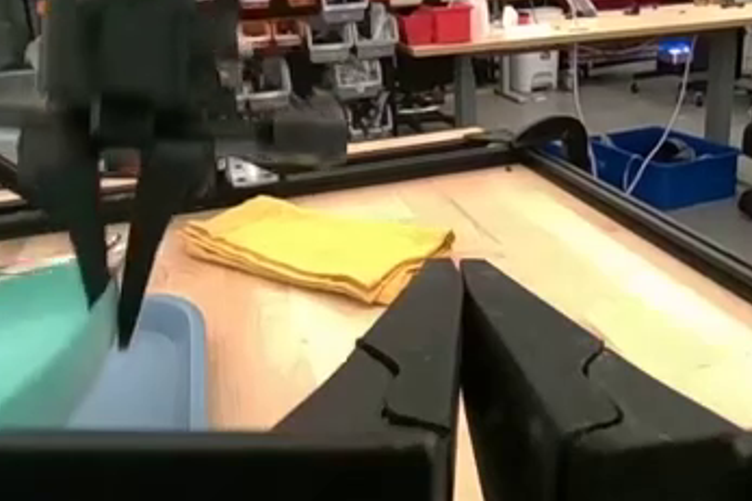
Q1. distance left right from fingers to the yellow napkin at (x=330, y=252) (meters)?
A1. Left by 0.054 m

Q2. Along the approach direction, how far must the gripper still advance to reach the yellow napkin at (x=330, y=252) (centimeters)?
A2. 39.4 cm

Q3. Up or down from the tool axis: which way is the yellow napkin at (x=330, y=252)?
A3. Down

